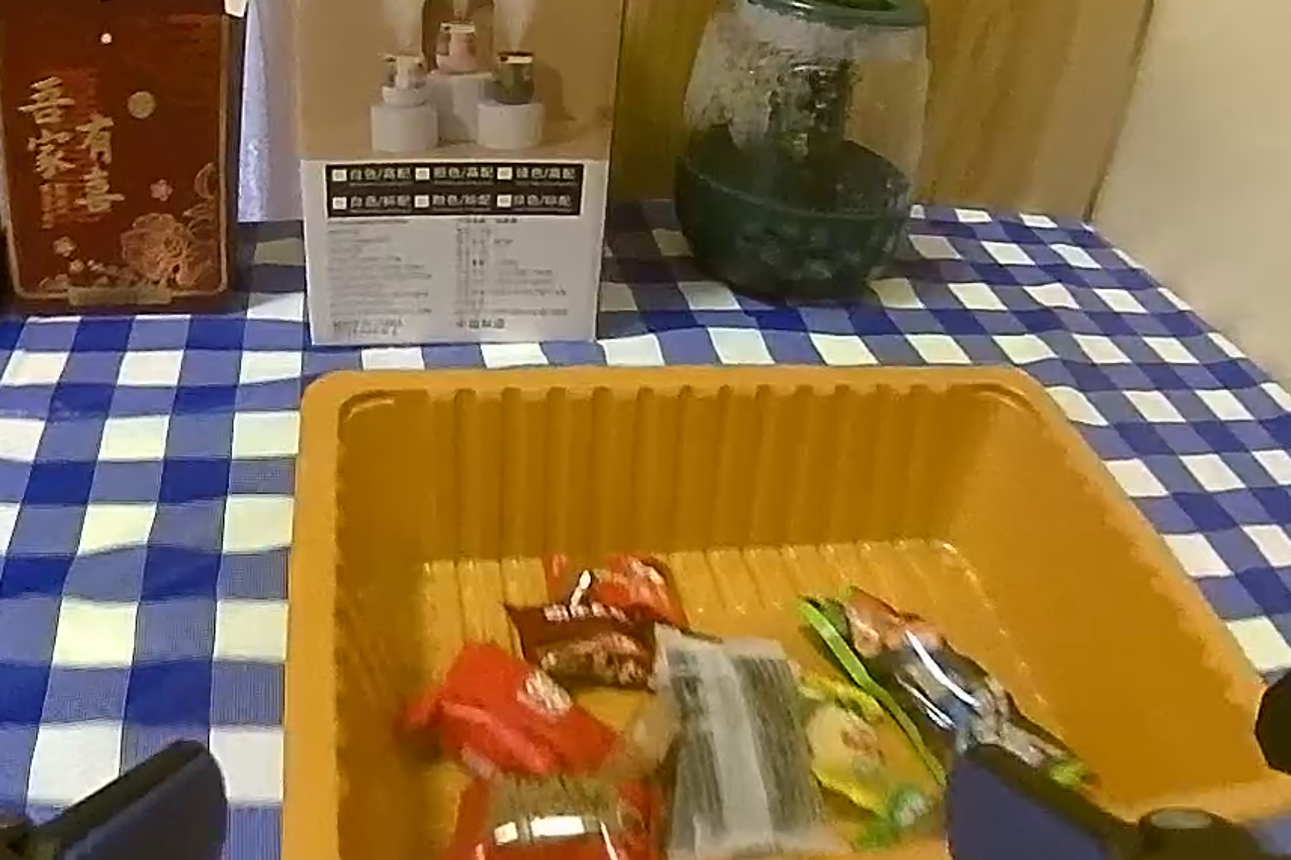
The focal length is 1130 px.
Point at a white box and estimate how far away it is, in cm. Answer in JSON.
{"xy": [454, 47], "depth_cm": 43.3}
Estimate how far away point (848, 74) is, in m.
0.503
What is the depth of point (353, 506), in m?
0.356
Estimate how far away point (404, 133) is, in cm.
45.3
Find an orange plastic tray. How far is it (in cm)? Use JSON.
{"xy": [948, 496], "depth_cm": 42.8}
